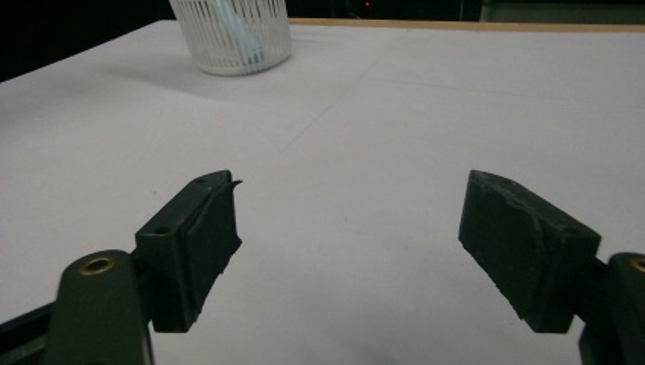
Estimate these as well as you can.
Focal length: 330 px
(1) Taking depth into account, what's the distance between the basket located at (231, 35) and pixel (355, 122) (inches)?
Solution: about 7 inches
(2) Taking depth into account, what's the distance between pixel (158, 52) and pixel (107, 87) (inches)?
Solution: about 4 inches
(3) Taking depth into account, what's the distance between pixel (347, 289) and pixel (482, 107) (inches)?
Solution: about 7 inches
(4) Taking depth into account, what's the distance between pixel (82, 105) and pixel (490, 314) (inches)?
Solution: about 17 inches
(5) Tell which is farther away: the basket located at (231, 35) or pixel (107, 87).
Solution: pixel (107, 87)
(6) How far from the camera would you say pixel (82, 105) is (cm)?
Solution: about 37 centimetres
